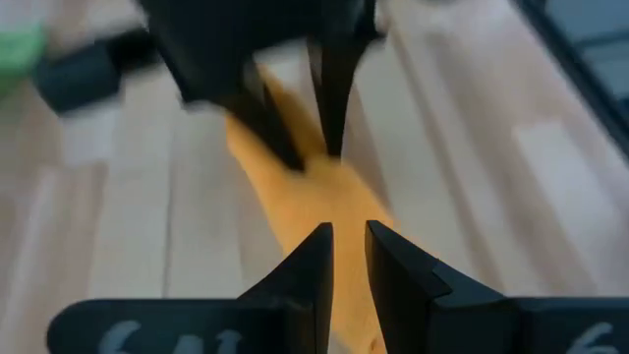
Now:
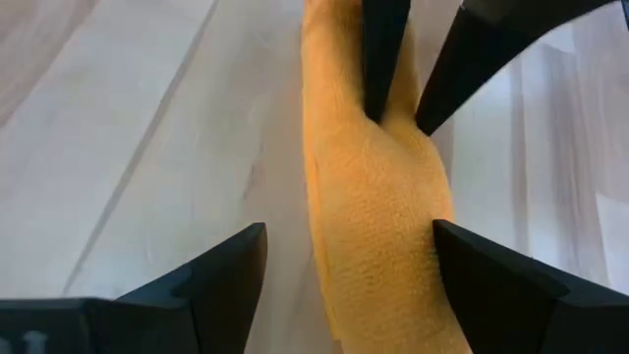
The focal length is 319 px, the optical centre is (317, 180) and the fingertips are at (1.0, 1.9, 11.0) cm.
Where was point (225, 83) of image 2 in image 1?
[199, 202]
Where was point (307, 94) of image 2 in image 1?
[254, 180]
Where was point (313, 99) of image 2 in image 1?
[255, 184]
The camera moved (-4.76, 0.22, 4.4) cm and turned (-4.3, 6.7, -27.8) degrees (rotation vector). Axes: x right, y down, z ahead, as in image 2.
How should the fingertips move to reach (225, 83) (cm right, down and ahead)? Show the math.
Match in image 1: (199, 202)
Lens distortion: small
With the camera's turn undone = (199, 202) rotated by (4.3, -6.7, 27.8) degrees = (165, 109)
Shift in x = 165 - 225 = -60 px
Pixels from centre = 165 - 317 = -152 px
Depth = (focal length * move right - pixels from centre * move ahead) / shift = (319 * (-4.76) - (-152) * 4.4) / (-60) = (-1518.44 - (-668.8)) / (-60) = -849.64 / (-60) = 14.2 cm
Right of the camera = (x - centre x) * depth / focal length = (225 - 317) * 14.2 / 319 = -4.1 cm
Down from the camera = (y - centre y) * depth / focal length = (83 - 180) * 14.2 / 319 = -4.3 cm
From the fingertips = (right, down, depth) - fingertips = (-4.1, -4.3, 14.2) - (1.0, 1.9, 11.0) = (-5.1, -6.2, 3.2) cm
Is that point where the fingertips would close? no
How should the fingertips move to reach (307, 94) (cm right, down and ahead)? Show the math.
Match in image 1: (254, 180)
Lens distortion: small
With the camera's turn undone = (254, 180) rotated by (4.3, -6.7, 27.8) degrees = (229, 117)
Shift in x = 229 - 307 = -78 px
Pixels from centre = 229 - 317 = -88 px
Depth = (focal length * move right - pixels from centre * move ahead) / shift = (319 * (-4.76) - (-88) * 4.4) / (-78) = (-1518.44 - (-387.2)) / (-78) = -1131.24 / (-78) = 14.5 cm
Right of the camera = (x - centre x) * depth / focal length = (307 - 317) * 14.5 / 319 = -0.5 cm
Down from the camera = (y - centre y) * depth / focal length = (94 - 180) * 14.5 / 319 = -3.9 cm
From the fingertips = (right, down, depth) - fingertips = (-0.5, -3.9, 14.5) - (1.0, 1.9, 11.0) = (-1.5, -5.8, 3.5) cm
Is that point where the fingertips would close? no
